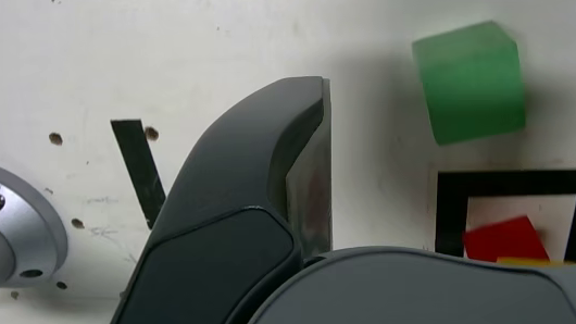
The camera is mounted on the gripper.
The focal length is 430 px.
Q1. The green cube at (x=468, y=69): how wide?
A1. 3.9 centimeters

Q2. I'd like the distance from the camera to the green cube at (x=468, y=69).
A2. 17.5 centimeters

